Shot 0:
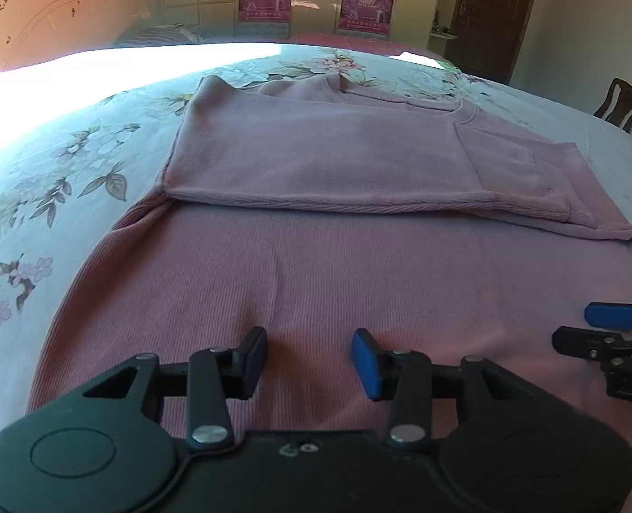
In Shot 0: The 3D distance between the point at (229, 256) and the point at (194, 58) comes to 43.3 centimetres.
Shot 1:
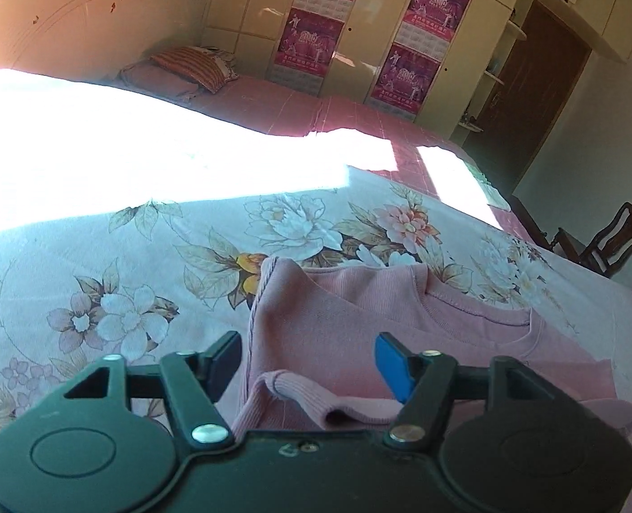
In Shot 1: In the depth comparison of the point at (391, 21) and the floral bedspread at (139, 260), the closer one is the floral bedspread at (139, 260).
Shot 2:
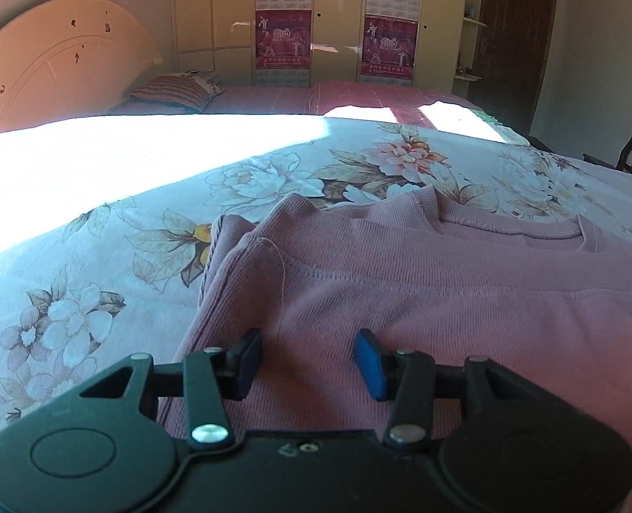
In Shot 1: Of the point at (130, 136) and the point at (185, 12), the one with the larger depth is the point at (185, 12).
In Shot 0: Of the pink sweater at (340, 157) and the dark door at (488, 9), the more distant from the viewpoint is the dark door.
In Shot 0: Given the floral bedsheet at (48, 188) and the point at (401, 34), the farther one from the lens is the point at (401, 34).
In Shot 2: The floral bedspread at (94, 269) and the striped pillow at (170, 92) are 147.9 centimetres apart.
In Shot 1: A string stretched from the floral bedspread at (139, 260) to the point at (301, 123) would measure 127.8 centimetres.
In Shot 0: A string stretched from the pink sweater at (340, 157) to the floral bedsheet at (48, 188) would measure 25.1 centimetres.
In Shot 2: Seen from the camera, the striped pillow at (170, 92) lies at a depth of 133.6 centimetres.
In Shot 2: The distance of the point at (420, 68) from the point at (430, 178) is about 231.7 centimetres.
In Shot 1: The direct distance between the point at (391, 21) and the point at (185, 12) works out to 135.2 centimetres.
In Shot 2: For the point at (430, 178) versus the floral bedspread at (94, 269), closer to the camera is the floral bedspread at (94, 269).
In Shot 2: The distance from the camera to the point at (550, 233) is 25.1 centimetres.
